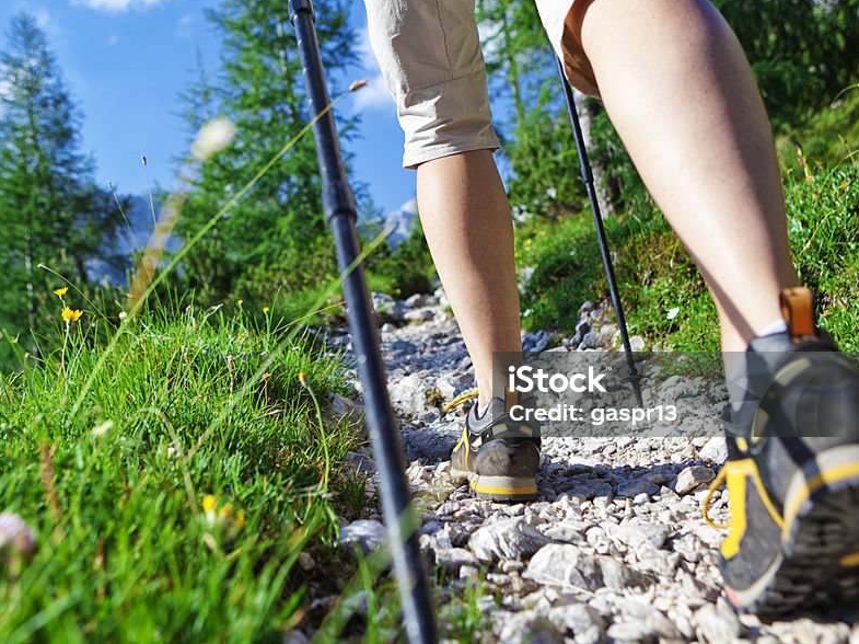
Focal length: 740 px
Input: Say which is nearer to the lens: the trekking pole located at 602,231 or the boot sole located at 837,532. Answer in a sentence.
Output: The boot sole is in front.
